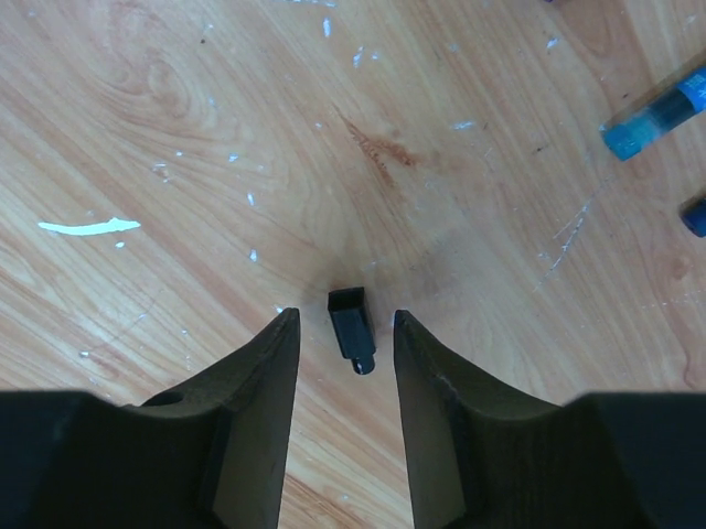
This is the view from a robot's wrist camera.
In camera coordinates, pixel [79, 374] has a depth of 18.0 cm.
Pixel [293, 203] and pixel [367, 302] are 4.6 cm apart.
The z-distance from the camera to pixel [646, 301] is 15.5 cm.
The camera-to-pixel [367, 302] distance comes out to 15.6 cm.
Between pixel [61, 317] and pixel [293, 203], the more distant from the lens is pixel [61, 317].
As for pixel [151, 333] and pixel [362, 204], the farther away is pixel [151, 333].
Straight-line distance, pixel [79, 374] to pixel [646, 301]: 22.7 cm.
